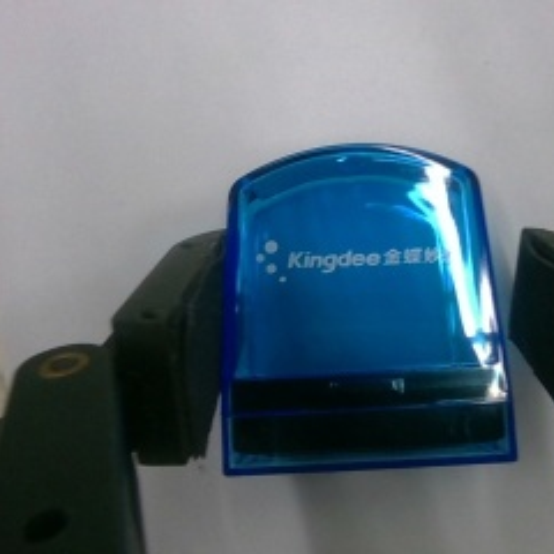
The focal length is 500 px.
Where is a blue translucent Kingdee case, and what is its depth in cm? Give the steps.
Position in the image: (365, 382)
Edges: (353, 145), (370, 468)
Size in the image = sqrt((370 - 353)**2 + (468 - 145)**2) = 323 px
Physical size ~ 5.9 cm
Depth = focal length * physical size / size in the image = 500 * 5.9 / 323 = 9.1 cm
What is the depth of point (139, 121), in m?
0.12
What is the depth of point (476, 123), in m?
0.12
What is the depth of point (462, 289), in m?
0.09
